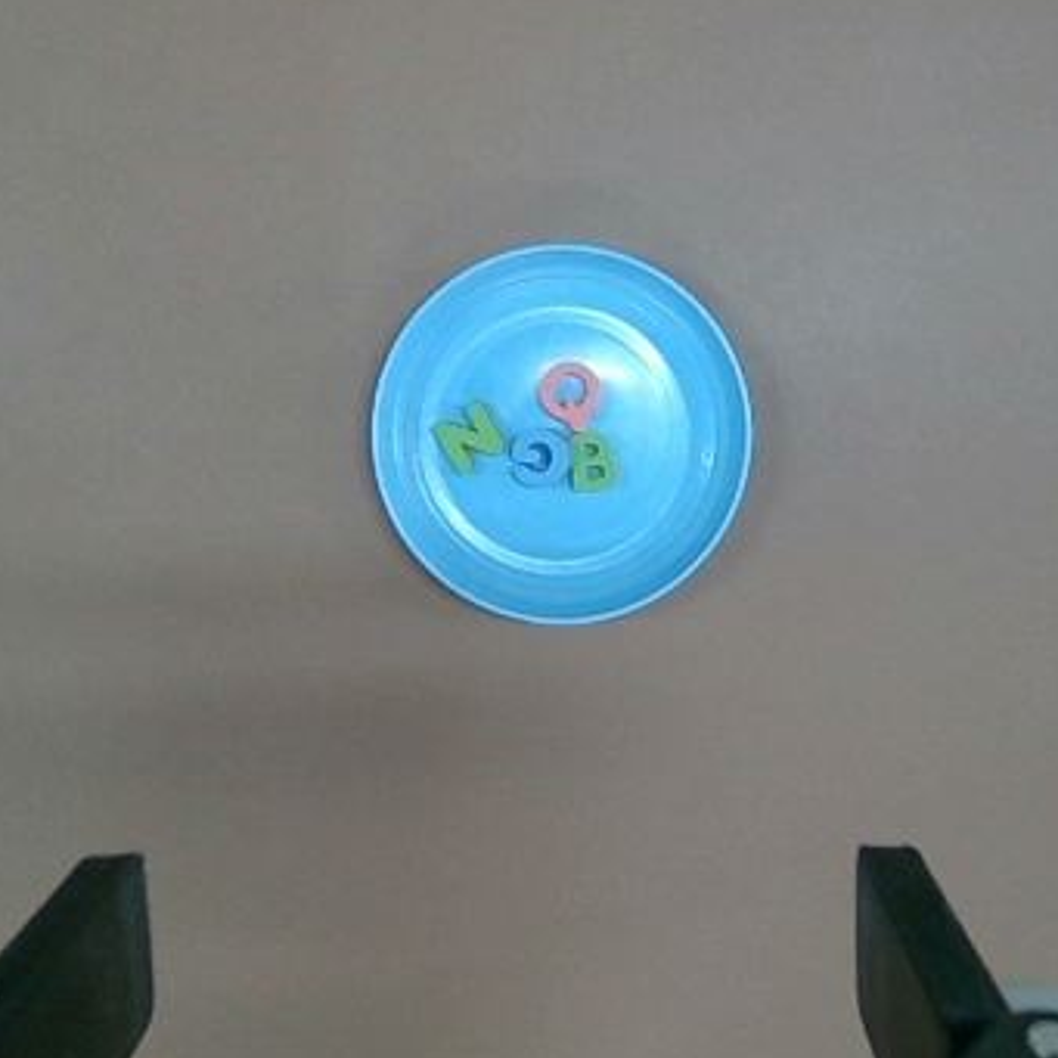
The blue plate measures 7.7in across.
